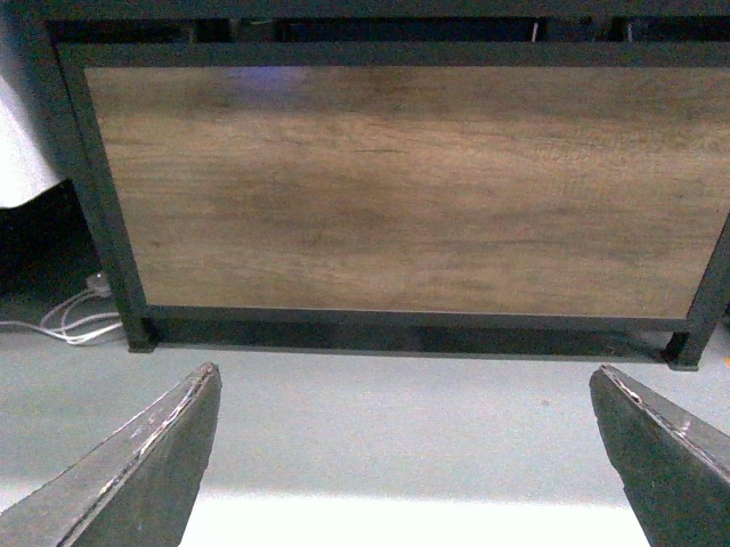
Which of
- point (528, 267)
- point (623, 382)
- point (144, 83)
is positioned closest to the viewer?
point (623, 382)

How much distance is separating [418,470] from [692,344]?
1.826ft

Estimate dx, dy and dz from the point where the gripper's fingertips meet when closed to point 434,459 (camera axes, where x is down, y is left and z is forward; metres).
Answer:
(0.250, -0.096, 0.583)

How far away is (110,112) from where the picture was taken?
0.64 m

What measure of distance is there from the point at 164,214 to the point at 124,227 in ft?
0.25

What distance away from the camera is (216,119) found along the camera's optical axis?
2.093 ft

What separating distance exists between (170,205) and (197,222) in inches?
1.90

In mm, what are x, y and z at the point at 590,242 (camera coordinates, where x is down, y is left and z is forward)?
(-59, -355, 713)

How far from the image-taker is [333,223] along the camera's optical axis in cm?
71.8

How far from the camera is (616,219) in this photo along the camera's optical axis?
69.1 centimetres

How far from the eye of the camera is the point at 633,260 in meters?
0.73

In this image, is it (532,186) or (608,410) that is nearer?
(608,410)

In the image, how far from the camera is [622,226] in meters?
0.70

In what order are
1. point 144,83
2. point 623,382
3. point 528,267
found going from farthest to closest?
point 528,267, point 144,83, point 623,382

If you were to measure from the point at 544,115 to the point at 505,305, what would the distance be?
318 millimetres

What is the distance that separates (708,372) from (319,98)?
826mm

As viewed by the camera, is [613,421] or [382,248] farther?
[382,248]

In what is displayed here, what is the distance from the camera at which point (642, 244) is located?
0.71 m

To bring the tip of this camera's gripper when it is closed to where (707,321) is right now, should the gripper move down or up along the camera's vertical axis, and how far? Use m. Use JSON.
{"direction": "down", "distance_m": 0.052}

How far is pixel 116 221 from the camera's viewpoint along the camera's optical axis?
73.3 cm

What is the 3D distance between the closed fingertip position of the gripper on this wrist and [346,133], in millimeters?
587

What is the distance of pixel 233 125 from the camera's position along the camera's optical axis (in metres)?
0.64

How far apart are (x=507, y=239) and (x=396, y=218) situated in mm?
179

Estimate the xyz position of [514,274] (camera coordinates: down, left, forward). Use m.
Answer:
(-0.009, -0.248, 0.751)

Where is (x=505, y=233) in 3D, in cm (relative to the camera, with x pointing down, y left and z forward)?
(-7.2, -22.1, 71.0)

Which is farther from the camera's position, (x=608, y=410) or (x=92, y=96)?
(x=92, y=96)

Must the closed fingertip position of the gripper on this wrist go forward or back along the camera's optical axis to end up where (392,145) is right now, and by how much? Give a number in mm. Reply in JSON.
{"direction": "forward", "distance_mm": 545}
